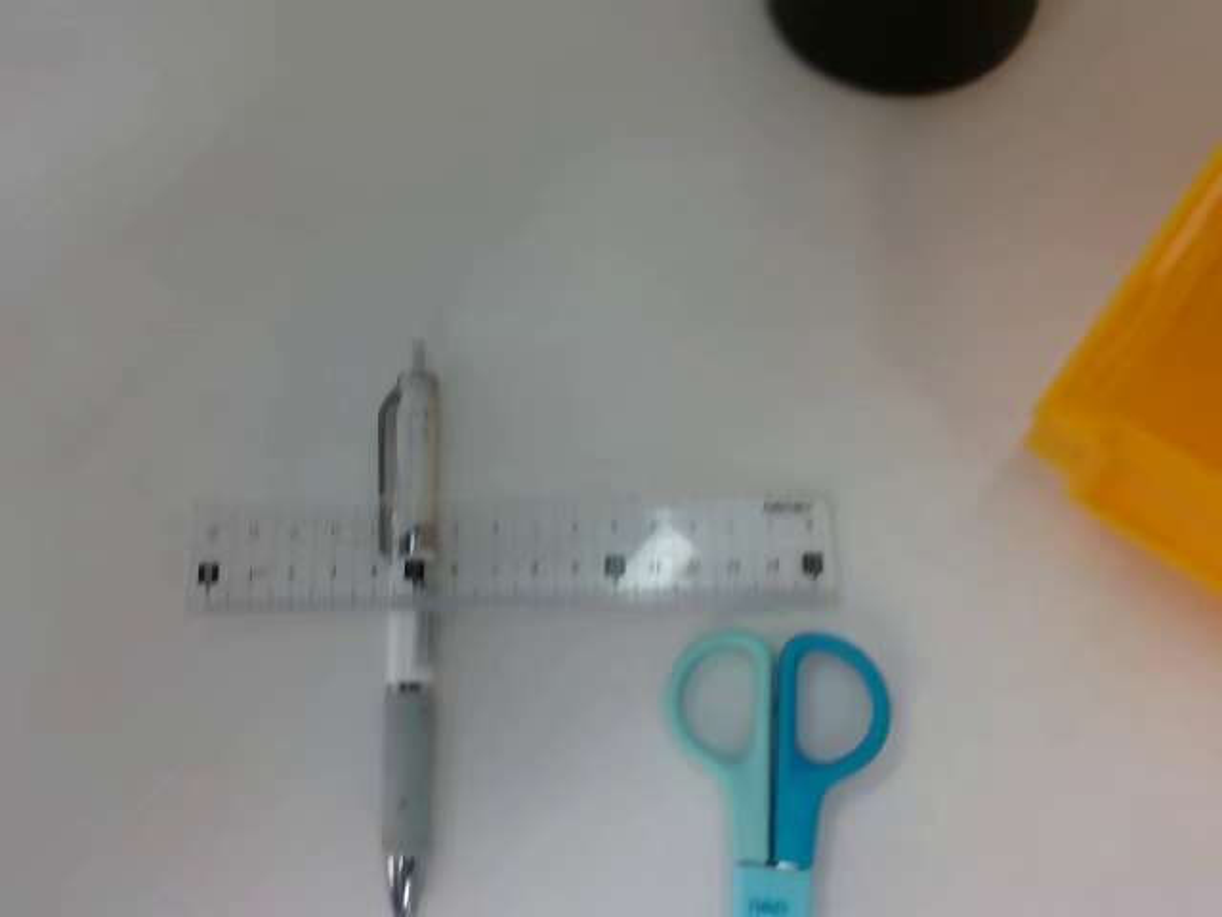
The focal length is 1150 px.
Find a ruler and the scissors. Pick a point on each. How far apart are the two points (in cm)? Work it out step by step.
Ruler: pixel (760, 553), depth: about 29.2 cm
Scissors: pixel (774, 782), depth: about 27.3 cm
Offset in the image plane: about 5.2 cm
Depth offset = 29.2 - 27.3 = 1.9 cm
Distance = sqrt(offset in the image plane^2 + depth offset^2) = sqrt(5.2^2 + 1.9^2) = 5.5 cm
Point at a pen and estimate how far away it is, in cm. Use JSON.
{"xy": [409, 409], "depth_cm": 30.6}
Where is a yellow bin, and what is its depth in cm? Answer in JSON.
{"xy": [1127, 449], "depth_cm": 24.2}
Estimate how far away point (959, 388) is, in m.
0.304
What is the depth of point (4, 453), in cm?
31.4
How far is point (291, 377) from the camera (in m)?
0.316
